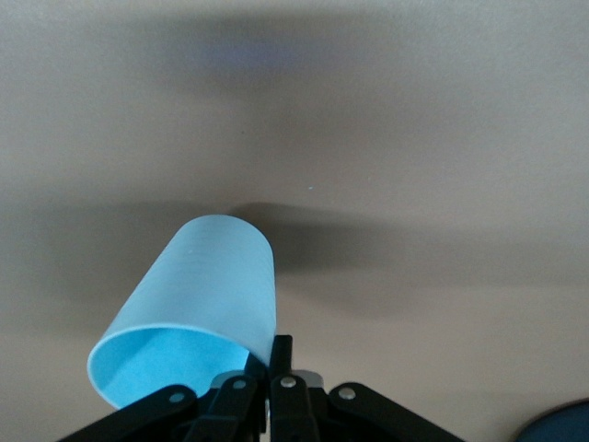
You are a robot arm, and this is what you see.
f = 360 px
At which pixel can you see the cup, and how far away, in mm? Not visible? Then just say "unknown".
<202, 290>, 142 mm
